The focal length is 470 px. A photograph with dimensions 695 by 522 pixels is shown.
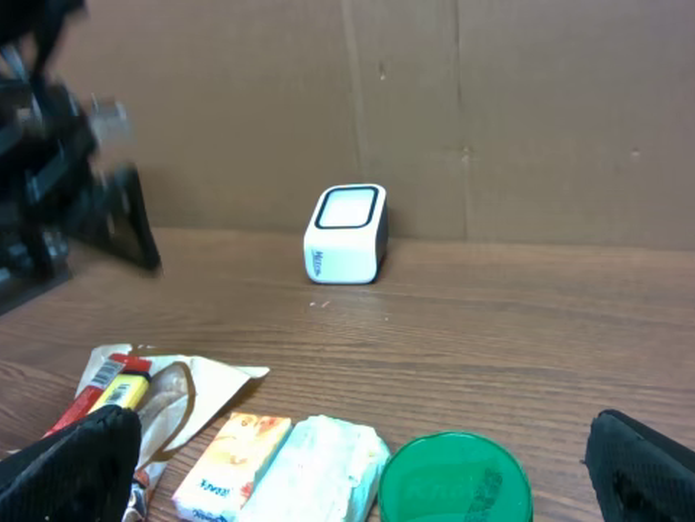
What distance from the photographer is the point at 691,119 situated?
47.2 centimetres

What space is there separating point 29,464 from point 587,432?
33.7cm

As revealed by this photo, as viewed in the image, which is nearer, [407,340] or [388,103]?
[407,340]

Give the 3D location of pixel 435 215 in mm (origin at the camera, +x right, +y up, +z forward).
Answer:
(121, 63, 642)

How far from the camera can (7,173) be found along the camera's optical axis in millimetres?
276

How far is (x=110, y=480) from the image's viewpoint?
0.088m

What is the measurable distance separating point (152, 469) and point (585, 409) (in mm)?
313

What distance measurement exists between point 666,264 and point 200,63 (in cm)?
68.2

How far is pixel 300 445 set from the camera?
0.311 meters

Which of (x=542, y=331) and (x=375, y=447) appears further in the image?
(x=542, y=331)

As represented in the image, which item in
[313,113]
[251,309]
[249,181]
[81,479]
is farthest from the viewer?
[249,181]

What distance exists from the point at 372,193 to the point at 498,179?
0.523ft

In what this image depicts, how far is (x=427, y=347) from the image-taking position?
0.431 metres

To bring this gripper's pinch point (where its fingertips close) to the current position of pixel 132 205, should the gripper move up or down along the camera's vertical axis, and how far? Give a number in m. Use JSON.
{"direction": "up", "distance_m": 0.071}

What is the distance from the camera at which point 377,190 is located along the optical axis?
23.54 inches

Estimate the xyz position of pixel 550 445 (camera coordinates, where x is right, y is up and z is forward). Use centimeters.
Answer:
(13.8, -12.5, 31.1)

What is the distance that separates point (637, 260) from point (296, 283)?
0.402 m

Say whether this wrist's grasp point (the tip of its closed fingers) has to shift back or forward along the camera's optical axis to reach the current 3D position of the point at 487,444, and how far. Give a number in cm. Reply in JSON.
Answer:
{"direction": "forward", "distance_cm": 12.3}

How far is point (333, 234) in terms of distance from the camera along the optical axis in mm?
554

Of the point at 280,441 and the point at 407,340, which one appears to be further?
the point at 407,340

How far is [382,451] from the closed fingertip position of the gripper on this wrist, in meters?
0.222

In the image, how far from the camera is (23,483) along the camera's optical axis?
6.7 centimetres

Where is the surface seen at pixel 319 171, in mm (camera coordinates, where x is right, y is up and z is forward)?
(-41, 131, 695)

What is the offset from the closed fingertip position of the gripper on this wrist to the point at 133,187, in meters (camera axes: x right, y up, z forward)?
(-0.144, 0.083, 0.220)

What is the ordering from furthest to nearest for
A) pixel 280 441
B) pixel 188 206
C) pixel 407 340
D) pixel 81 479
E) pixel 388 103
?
pixel 188 206, pixel 388 103, pixel 407 340, pixel 280 441, pixel 81 479

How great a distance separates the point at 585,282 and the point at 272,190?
18.61 inches

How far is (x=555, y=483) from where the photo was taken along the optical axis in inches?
11.23
